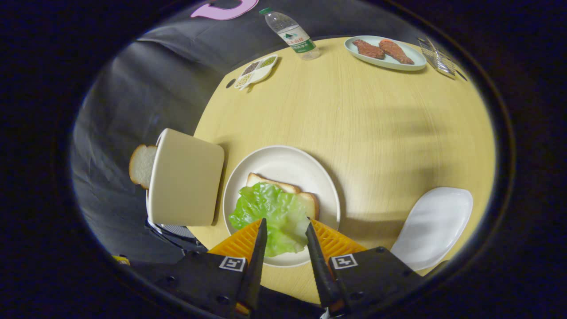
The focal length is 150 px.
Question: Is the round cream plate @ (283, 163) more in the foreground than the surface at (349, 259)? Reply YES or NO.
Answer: NO

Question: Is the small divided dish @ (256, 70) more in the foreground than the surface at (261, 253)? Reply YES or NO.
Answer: NO

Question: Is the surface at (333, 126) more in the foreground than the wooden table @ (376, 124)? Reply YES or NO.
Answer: NO

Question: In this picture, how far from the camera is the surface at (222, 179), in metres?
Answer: About 0.33 m

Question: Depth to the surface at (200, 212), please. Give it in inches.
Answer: About 11 in

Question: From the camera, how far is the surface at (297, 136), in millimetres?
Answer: About 243 mm

